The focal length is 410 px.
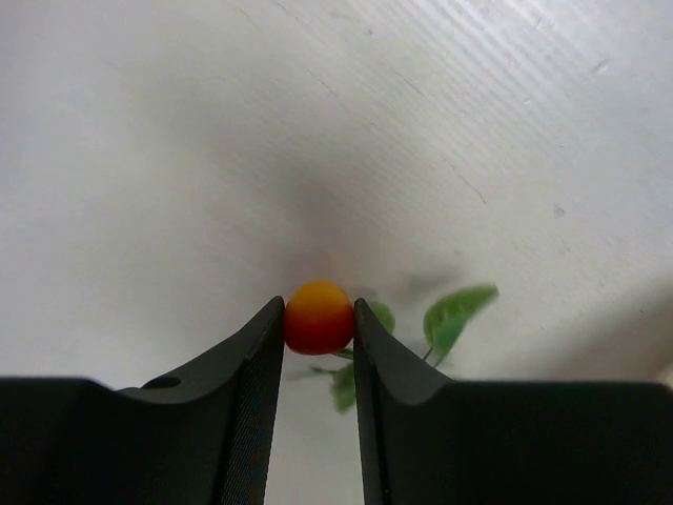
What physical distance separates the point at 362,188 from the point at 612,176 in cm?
10.3

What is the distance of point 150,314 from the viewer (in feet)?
0.742

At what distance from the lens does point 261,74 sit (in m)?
0.168

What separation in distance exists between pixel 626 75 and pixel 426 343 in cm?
14.0

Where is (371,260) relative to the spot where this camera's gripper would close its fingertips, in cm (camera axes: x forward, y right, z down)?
(4.7, 2.3, -1.6)

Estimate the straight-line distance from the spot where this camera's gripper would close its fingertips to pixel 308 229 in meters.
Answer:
0.055

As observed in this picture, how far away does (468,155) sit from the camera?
0.171 m

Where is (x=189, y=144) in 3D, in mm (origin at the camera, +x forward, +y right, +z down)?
(184, -66, -51)

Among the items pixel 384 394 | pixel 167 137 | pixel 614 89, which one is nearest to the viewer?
pixel 384 394

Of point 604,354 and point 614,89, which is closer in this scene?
point 614,89

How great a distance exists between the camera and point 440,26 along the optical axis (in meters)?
0.153

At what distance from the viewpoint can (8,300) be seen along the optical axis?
234 millimetres

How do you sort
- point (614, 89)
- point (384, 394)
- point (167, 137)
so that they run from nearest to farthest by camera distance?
point (384, 394) → point (614, 89) → point (167, 137)

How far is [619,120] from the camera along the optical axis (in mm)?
159

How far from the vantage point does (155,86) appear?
17.5 cm

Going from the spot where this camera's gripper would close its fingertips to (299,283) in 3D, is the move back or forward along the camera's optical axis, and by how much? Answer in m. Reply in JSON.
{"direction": "forward", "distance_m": 0.058}

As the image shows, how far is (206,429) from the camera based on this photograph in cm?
6.1

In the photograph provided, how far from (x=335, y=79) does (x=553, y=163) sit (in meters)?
0.096

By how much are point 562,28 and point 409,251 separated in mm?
104

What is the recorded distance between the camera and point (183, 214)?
0.652ft

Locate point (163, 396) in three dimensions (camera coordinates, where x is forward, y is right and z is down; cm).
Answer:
(6.0, -2.6, 2.0)

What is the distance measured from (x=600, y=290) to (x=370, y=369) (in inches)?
6.11

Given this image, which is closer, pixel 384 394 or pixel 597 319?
pixel 384 394

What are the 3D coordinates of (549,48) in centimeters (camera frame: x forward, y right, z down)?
(15.2, 7.9, -7.8)

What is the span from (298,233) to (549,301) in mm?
123

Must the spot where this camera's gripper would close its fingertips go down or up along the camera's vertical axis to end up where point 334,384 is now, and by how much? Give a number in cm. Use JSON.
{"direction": "down", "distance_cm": 5.4}
